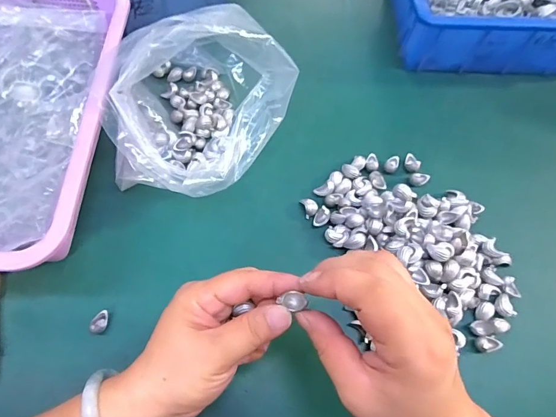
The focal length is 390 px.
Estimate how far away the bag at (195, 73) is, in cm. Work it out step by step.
Endpoints: (107, 100), (290, 100)
Physical size ≈ 16.8 cm
Apparent size = 290 - 107 = 183 px
Depth = focal length * physical size / apparent size = 390 * 16.8 / 183 = 35.8 cm
